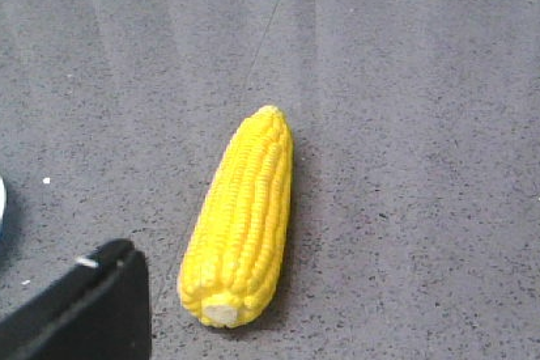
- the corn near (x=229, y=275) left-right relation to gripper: Left
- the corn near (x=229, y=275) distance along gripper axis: 17 centimetres
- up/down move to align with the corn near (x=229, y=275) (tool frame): Down by 12 centimetres
